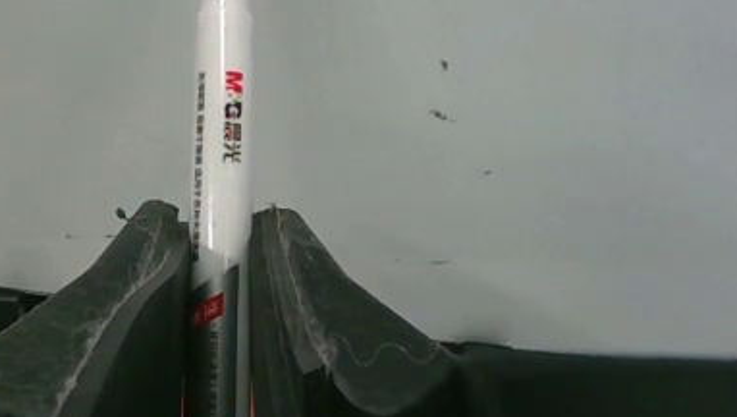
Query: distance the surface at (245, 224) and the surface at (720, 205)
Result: The distance separating the surface at (245, 224) and the surface at (720, 205) is roughly 13.3cm.
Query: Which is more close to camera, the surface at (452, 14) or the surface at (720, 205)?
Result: Of the surface at (452, 14) and the surface at (720, 205), the one in front from the camera's view is the surface at (452, 14).
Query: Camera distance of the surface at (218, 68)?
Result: The distance from the camera to the surface at (218, 68) is 13.1cm.
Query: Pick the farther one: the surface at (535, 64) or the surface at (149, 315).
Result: When the surface at (535, 64) and the surface at (149, 315) are compared by camera distance, the farther is the surface at (535, 64).
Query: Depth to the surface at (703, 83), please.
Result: The distance from the camera to the surface at (703, 83) is 19.5cm.
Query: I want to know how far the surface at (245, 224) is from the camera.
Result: From where the picture was taken, the surface at (245, 224) is about 13.1cm away.
